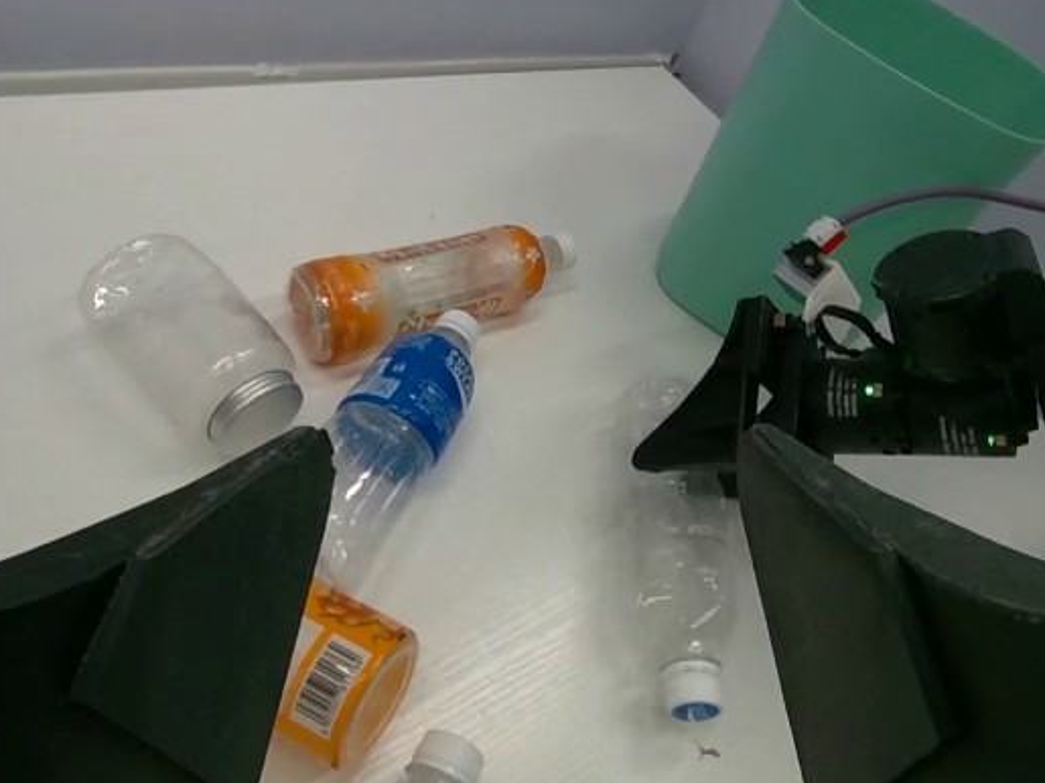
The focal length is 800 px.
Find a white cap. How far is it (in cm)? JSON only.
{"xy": [690, 682], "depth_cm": 41.8}
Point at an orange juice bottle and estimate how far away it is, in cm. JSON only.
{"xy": [352, 301], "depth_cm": 48.0}
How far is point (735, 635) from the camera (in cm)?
48.9
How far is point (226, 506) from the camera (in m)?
0.102
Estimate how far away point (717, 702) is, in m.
0.416
